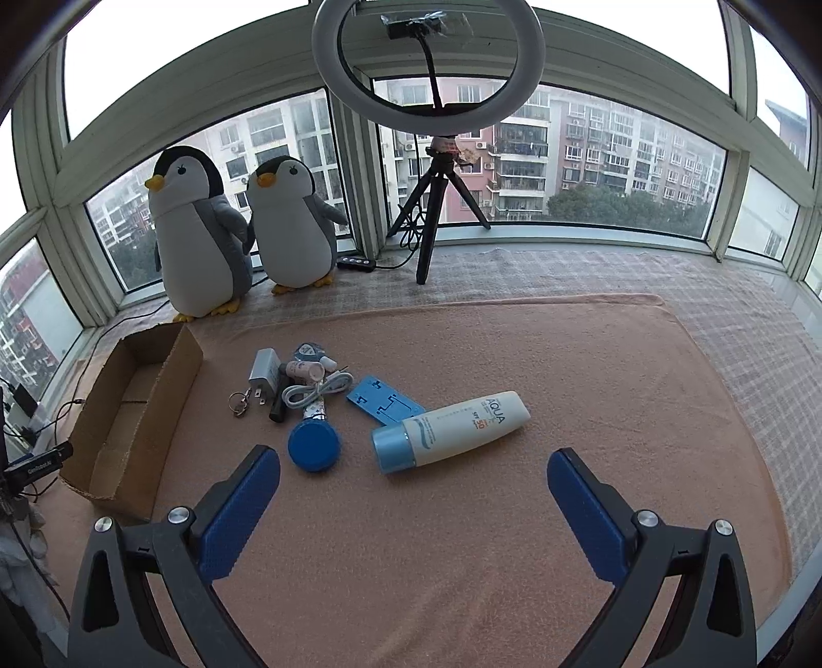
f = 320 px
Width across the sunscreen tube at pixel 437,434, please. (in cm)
roughly 4.2cm
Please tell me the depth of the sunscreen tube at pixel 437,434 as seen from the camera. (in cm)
roughly 25.8cm
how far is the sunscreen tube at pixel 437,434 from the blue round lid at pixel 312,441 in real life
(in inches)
roughly 4.4in
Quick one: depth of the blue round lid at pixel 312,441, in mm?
roughly 271mm
